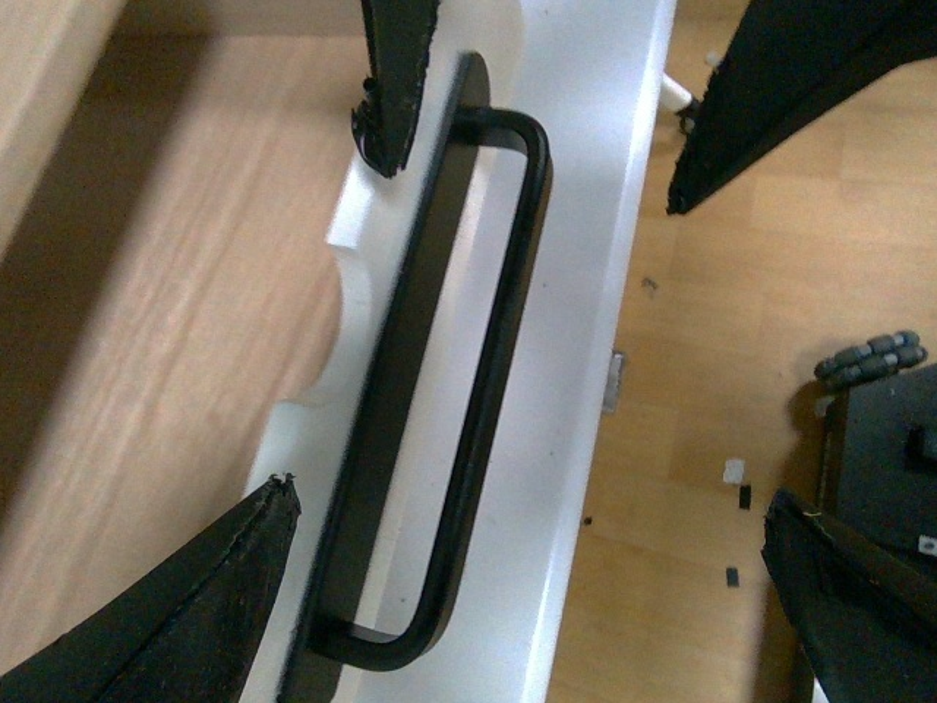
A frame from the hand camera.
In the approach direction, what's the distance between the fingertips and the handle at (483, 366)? 2.2 in
